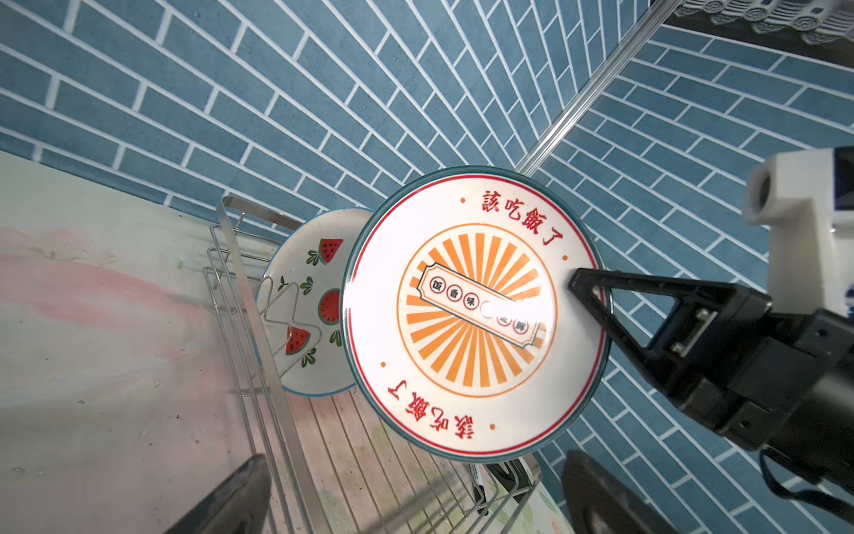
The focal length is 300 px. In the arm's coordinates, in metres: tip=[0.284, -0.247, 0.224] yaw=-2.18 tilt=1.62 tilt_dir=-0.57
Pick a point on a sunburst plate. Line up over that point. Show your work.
Sunburst plate: at (472, 314)
Where the gripper would land: below the picture
Offset right in the picture ≈ 0.041 m
Offset up in the picture ≈ 0.121 m
Picture right, in the arm's axes = (cos(yaw), sin(yaw)) = (cos(-2.18), sin(-2.18)) = (-0.572, -0.820)
Picture up, in the arm's axes = (-sin(yaw), cos(yaw)) = (0.820, -0.572)
Move = offset right · picture right + offset up · picture up = 0.041 · (-0.572, -0.820) + 0.121 · (0.820, -0.572) = (0.076, -0.103) m
Goal = tip + move = (0.284, -0.247) + (0.076, -0.103) = (0.360, -0.350) m
Length of the move = √(0.076² + (-0.103)²) = 0.128 m
Lined up already (within 0.02 m)? 0.128 ≥ 0.02, so no
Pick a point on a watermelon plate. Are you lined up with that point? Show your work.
Watermelon plate: at (314, 301)
Where the gripper would land: below the picture
Offset right in the picture ≈ -0.048 m
Offset up in the picture ≈ 0.253 m
Picture right, in the arm's axes = (cos(yaw), sin(yaw)) = (cos(-2.18), sin(-2.18)) = (-0.572, -0.820)
Picture up, in the arm's axes = (-sin(yaw), cos(yaw)) = (0.820, -0.572)
Move = offset right · picture right + offset up · picture up = -0.048 · (-0.572, -0.820) + 0.253 · (0.820, -0.572) = (0.235, -0.105) m
Goal = tip + move = (0.284, -0.247) + (0.235, -0.105) = (0.519, -0.352) m
Length of the move = √(0.235² + (-0.105)²) = 0.257 m
Lined up (within 0.02 m)? 0.257 ≥ 0.02, so no
